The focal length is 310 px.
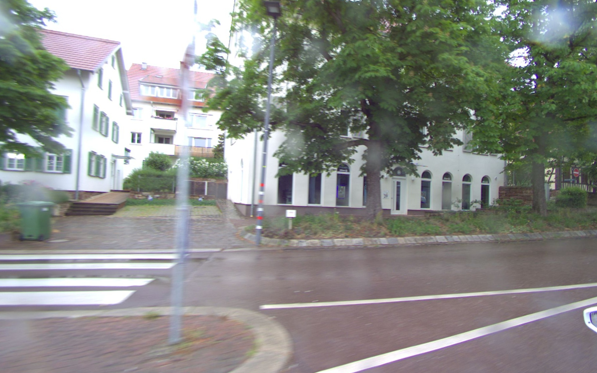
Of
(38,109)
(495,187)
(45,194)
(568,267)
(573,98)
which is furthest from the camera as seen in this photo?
(495,187)

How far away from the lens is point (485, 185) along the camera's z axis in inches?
859

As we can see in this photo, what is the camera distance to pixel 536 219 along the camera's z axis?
38.6 feet

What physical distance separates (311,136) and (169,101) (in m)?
9.62

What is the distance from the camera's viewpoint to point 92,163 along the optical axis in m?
18.9

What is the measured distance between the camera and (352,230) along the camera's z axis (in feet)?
31.1

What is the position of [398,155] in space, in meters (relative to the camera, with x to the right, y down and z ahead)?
(3.80, -1.13, 11.74)

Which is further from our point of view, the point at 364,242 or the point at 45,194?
the point at 45,194

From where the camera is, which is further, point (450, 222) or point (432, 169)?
point (432, 169)

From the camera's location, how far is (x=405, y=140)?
40.0ft

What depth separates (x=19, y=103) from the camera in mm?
9739

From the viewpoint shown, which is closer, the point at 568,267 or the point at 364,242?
the point at 568,267

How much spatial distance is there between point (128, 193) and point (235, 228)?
1204cm

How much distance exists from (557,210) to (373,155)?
373 inches

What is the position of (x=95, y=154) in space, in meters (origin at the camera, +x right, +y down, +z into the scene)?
(-12.52, -1.92, 19.11)

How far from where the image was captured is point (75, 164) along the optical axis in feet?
56.0

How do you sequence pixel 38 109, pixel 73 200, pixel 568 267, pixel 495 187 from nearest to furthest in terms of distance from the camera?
pixel 568 267 < pixel 38 109 < pixel 73 200 < pixel 495 187

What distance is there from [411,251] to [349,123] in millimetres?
4665

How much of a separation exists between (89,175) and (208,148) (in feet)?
52.7

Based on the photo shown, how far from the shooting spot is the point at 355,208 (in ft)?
58.3

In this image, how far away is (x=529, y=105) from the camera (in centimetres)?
1163

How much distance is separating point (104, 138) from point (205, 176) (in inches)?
274

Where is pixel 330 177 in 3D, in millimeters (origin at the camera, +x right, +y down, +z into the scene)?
(1814, -472, 17269)
